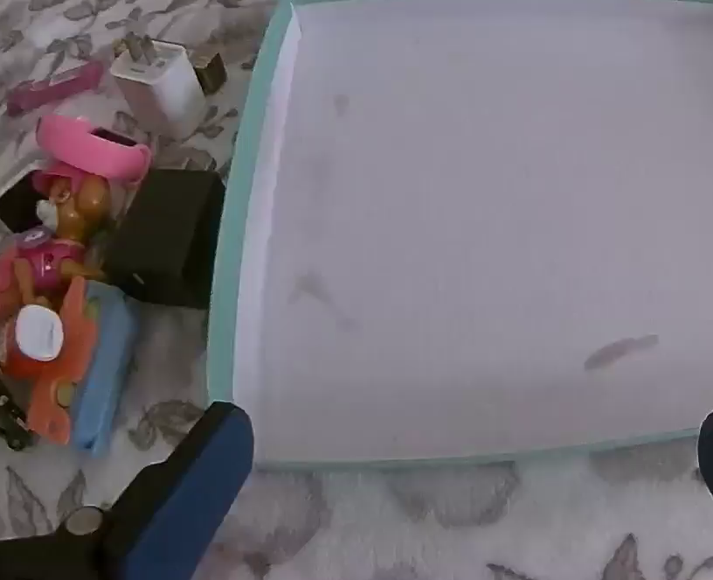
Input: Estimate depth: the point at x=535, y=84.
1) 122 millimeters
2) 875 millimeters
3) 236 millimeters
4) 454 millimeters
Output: 3
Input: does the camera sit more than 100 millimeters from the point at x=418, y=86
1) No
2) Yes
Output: 2
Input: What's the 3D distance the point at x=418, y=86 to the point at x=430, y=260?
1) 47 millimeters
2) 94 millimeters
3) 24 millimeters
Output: 2
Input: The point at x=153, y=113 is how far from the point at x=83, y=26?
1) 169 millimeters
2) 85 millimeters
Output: 1
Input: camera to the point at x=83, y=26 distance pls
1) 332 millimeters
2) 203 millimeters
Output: 1
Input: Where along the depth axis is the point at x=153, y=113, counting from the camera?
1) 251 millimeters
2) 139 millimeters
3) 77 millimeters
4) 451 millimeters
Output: 1
